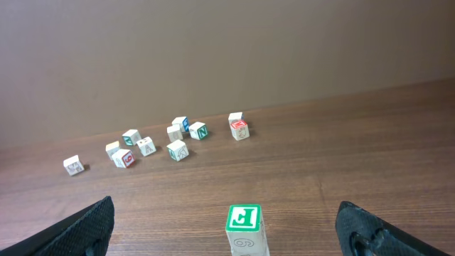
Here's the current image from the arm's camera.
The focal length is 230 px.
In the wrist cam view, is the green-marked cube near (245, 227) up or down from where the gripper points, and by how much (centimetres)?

down by 8.8 centimeters

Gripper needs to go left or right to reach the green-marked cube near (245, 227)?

right

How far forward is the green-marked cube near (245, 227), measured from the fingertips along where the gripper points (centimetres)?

about 7.2 centimeters

